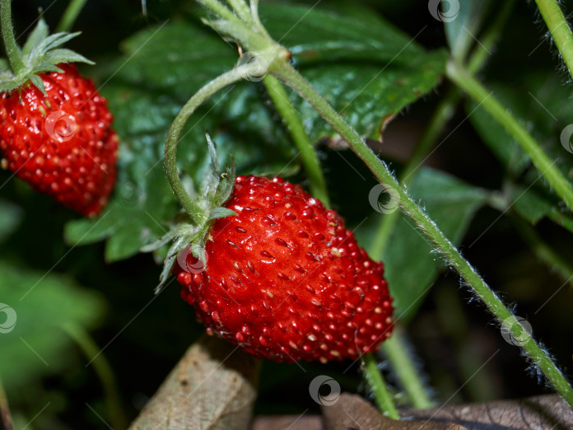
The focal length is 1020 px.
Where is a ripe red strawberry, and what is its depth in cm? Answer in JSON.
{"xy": [287, 278], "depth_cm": 7.9}
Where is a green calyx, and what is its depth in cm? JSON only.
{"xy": [201, 227], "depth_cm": 8.1}
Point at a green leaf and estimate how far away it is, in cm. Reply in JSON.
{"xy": [242, 110], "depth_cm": 10.0}
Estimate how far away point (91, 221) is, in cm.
10.1
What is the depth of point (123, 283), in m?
0.115
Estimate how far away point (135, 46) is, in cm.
10.8
